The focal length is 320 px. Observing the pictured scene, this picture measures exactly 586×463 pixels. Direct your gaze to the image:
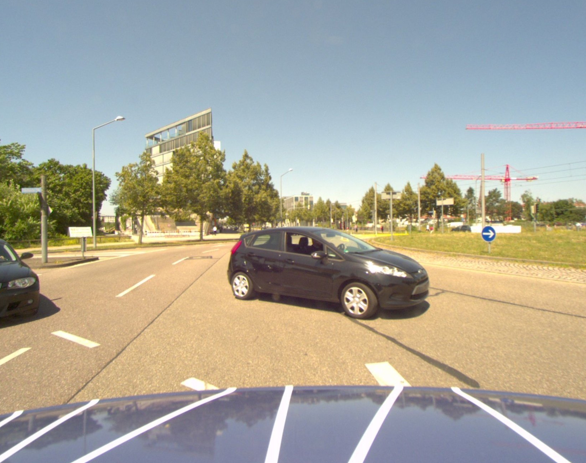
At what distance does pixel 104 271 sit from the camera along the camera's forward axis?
12.3m

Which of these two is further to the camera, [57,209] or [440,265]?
[57,209]

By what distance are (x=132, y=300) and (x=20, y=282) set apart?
226 centimetres

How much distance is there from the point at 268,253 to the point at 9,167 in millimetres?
54098

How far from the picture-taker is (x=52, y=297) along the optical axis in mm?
7978

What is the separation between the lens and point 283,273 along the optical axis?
18.8 feet

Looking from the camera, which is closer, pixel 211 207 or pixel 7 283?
pixel 7 283

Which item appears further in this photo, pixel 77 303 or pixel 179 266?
pixel 179 266

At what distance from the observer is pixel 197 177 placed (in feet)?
123

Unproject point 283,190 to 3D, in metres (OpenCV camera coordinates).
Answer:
(-1.63, -6.50, 50.43)

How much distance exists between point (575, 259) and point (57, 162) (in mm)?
90079

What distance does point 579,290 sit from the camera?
721cm

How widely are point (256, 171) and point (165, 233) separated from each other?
24.1 metres

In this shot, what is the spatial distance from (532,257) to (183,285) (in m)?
10.9

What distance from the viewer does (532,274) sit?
8873 millimetres

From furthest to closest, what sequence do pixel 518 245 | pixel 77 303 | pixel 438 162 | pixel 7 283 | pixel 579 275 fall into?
pixel 438 162, pixel 518 245, pixel 579 275, pixel 77 303, pixel 7 283

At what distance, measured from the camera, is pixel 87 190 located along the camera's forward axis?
70248mm

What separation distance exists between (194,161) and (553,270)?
33.4 m

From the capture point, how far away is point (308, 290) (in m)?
5.39

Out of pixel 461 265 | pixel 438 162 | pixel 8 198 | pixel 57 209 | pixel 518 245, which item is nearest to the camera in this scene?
pixel 461 265

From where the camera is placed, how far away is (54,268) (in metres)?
12.7

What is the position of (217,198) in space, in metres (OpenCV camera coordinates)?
(-8.60, -3.74, 36.45)

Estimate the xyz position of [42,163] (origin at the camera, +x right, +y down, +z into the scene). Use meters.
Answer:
(-57.23, -15.57, 72.92)
